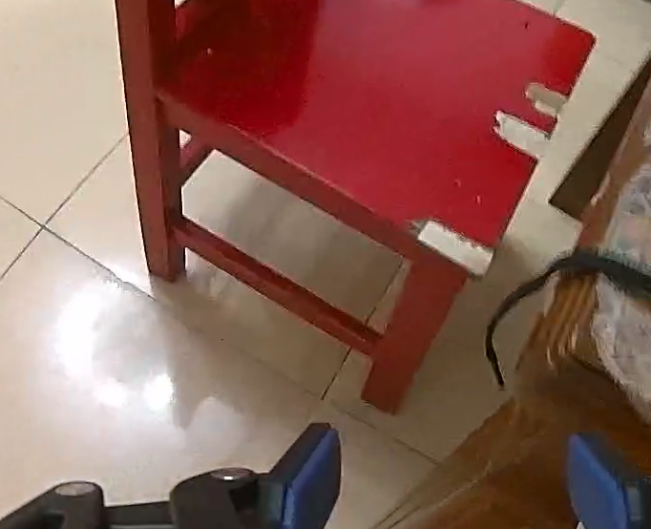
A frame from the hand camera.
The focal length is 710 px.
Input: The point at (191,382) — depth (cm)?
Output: 95.0 centimeters
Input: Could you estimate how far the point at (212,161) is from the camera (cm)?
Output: 109.2 centimeters
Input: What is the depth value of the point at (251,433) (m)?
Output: 0.926 meters
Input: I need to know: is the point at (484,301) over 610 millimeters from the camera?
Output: yes
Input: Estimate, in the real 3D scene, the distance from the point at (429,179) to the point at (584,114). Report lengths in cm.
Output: 80.2 centimeters
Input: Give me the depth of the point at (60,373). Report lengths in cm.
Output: 92.9 centimeters
